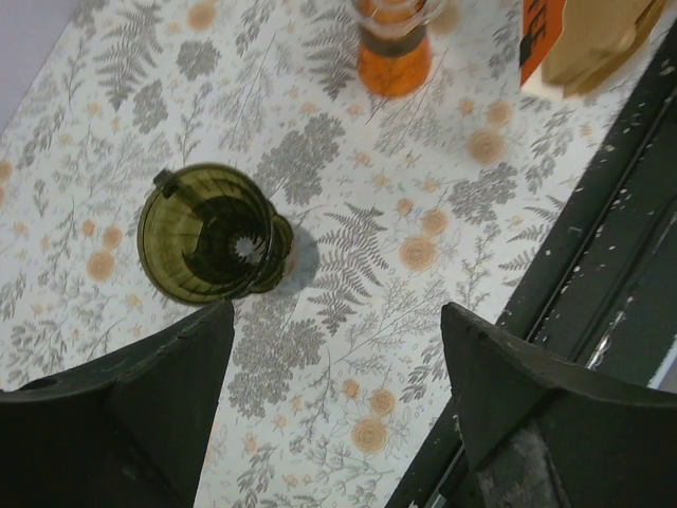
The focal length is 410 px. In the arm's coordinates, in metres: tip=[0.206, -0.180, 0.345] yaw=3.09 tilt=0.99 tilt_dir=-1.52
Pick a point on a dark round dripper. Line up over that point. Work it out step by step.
Dark round dripper: at (215, 240)
Where the gripper would land: (381, 308)
Offset right in the image ≈ -0.138 m
Offset up in the image ≈ 0.058 m
Image right, in the arm's axes = (cos(yaw), sin(yaw)) = (cos(3.09), sin(3.09)) = (-0.999, 0.052)
Image up, in the arm's axes = (-sin(yaw), cos(yaw)) = (-0.052, -0.999)
Move = offset right · image right + offset up · image up = -0.138 · (-0.999, 0.052) + 0.058 · (-0.052, -0.999) = (0.135, -0.065) m
Goal = tip + move = (0.206, -0.180) + (0.135, -0.065) = (0.341, -0.245) m
Length of the move = √(0.135² + (-0.065)²) = 0.150 m
Lined up before moving (within 0.02 m)? 0.150 ≥ 0.02, so no
